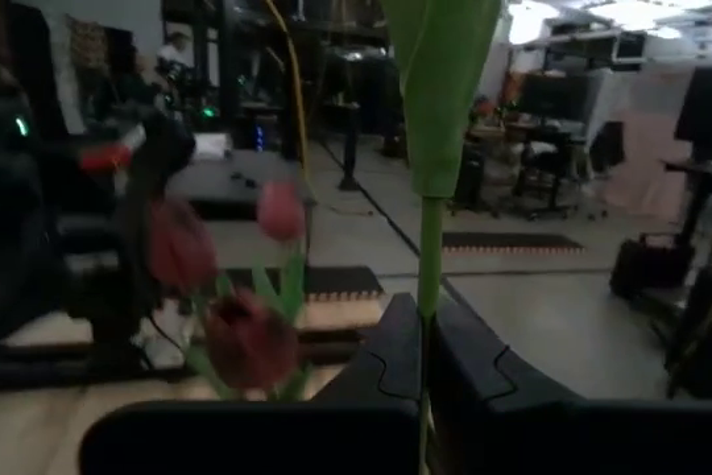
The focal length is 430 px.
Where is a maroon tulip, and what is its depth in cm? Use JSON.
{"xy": [280, 203], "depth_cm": 30.0}
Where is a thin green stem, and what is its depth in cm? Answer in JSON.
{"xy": [433, 294], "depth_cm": 9.5}
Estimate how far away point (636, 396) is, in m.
1.894
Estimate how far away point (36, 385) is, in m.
0.517
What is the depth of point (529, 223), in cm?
428.4
